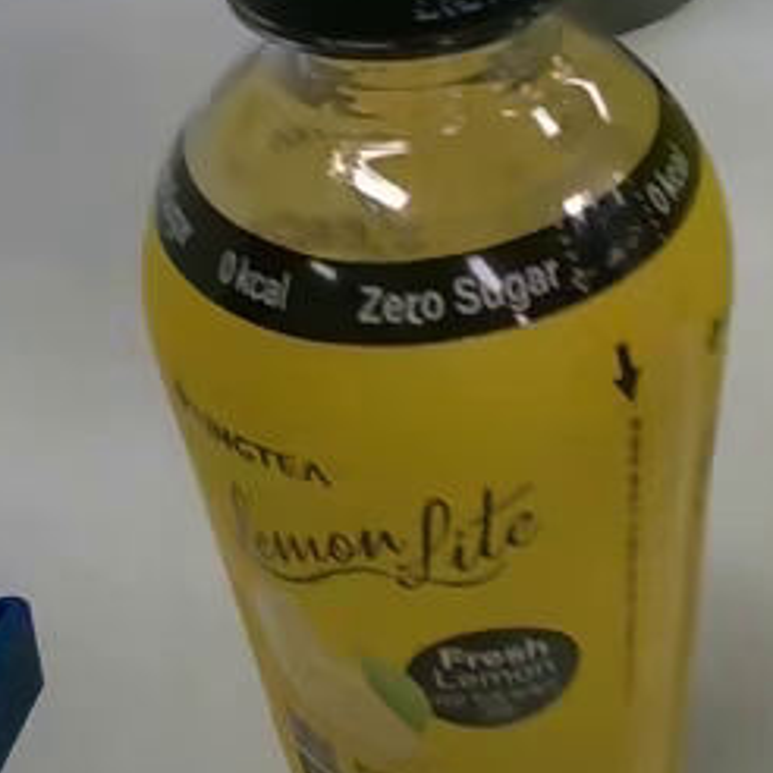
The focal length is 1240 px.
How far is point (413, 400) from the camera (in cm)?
11.0
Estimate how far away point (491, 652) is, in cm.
13.3
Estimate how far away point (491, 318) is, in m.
0.109
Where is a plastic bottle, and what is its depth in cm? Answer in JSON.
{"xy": [435, 328], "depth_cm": 10.8}
